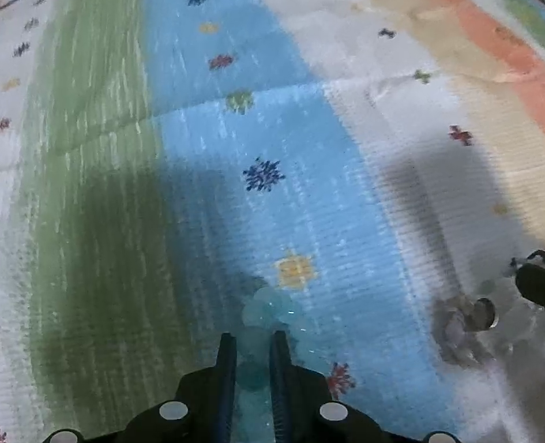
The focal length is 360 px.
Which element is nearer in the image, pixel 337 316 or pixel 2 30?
pixel 337 316

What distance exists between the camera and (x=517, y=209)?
199 millimetres

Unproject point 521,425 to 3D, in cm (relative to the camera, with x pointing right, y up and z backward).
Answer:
(14.4, -10.8, -13.8)

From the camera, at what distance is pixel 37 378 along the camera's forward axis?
0.452 ft

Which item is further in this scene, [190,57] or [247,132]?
[190,57]

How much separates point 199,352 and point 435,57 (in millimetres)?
291

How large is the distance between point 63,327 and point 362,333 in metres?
0.152

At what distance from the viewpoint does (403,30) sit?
282mm

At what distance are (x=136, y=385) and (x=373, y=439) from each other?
120 mm

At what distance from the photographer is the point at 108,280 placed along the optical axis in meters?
0.167

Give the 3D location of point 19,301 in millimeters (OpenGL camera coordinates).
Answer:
(-139, -41, -156)

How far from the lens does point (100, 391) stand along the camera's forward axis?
0.139 m

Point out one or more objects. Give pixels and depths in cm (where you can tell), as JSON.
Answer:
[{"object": "turquoise bead bracelet", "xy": [265, 311]}, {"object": "striped bedspread", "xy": [360, 167], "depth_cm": 20.4}]

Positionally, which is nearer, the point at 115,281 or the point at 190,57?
the point at 115,281

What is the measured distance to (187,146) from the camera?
20.9 centimetres

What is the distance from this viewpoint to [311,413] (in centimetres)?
7.8

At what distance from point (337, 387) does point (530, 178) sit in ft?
0.681

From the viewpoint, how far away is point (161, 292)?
167 millimetres
